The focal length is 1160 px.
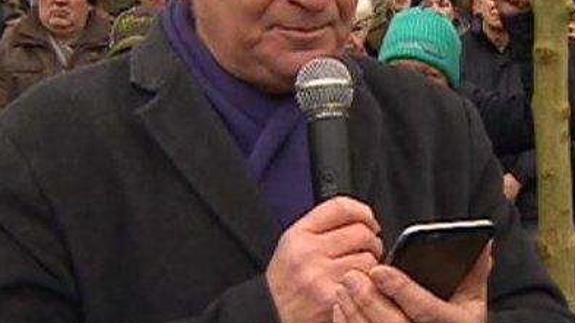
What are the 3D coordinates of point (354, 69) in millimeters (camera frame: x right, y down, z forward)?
(105, -144, 1819)

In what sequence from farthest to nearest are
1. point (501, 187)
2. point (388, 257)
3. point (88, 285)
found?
point (501, 187) → point (88, 285) → point (388, 257)

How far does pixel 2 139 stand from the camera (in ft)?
5.31

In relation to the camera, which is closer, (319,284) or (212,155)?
(319,284)

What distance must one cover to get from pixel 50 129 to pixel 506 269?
0.70 metres

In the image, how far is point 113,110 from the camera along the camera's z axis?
1.66 metres

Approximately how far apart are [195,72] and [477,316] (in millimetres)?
568

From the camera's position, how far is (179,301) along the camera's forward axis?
1566 millimetres

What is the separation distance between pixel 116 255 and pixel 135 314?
8cm

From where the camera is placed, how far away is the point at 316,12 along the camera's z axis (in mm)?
1650

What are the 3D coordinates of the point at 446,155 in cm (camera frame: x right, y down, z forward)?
(25, -1, 181)

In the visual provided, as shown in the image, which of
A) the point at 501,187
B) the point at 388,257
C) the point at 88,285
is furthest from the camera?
the point at 501,187

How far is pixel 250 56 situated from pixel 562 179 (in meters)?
1.25

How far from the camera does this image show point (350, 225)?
1359mm

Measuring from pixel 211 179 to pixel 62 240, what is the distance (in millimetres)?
207

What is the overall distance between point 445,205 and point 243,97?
1.16ft

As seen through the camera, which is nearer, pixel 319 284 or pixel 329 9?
pixel 319 284

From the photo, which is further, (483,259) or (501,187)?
(501,187)

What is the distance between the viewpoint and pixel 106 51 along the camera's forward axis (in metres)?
4.98

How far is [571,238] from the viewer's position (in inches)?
107

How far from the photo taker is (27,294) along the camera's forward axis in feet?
5.06

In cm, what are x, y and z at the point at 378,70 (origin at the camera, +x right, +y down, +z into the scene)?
(15, -15, 187)

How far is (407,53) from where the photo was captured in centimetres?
442
